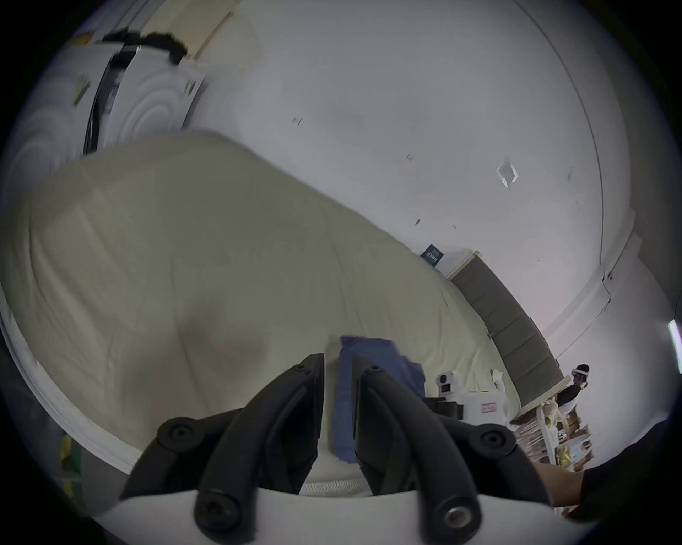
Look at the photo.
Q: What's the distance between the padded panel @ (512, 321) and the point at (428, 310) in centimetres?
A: 74.7
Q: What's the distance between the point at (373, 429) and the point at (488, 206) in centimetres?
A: 167.2
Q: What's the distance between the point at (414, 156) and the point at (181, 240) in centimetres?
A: 119.7
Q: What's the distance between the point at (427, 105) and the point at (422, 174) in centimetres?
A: 43.4
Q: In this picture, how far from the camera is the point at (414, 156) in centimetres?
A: 100.7
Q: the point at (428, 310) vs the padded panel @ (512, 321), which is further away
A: padded panel @ (512, 321)
